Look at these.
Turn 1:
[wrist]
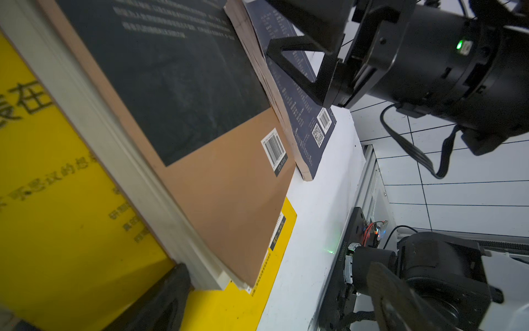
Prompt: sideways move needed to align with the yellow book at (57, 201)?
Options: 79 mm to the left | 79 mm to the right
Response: 79 mm to the left

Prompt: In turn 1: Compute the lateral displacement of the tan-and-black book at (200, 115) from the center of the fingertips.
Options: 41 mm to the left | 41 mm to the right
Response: 41 mm to the left

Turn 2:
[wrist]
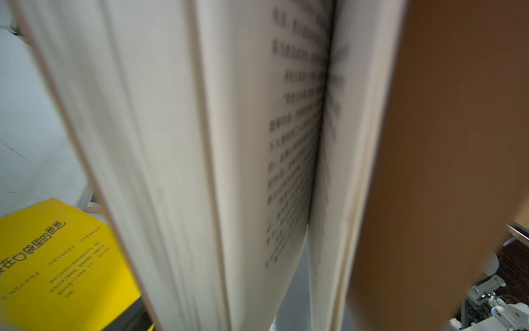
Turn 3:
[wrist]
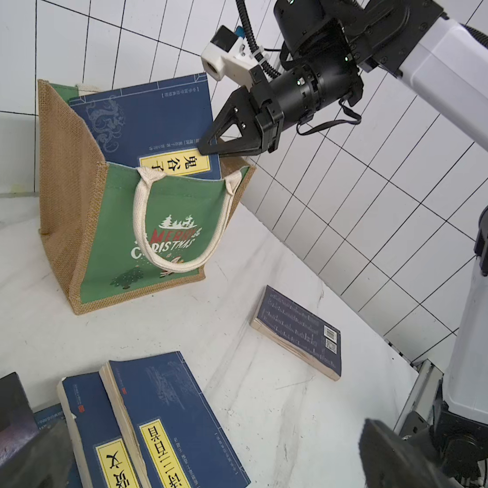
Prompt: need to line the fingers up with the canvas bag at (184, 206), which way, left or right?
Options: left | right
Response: left

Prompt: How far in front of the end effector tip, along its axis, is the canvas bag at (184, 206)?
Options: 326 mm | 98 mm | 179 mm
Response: 326 mm

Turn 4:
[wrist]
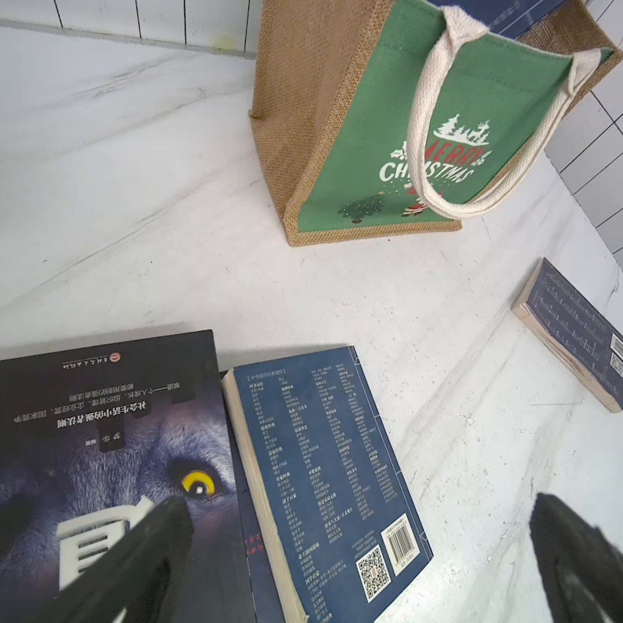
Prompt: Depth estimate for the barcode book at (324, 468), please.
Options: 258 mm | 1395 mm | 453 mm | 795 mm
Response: 258 mm

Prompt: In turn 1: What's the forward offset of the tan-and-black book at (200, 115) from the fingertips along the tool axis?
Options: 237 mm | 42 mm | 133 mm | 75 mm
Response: 42 mm

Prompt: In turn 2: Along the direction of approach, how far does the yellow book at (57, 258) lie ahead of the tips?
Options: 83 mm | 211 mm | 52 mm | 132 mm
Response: 83 mm

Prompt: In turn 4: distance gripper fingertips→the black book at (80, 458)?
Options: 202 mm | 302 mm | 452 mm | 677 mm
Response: 202 mm

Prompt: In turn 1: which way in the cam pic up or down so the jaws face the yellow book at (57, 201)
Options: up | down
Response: up

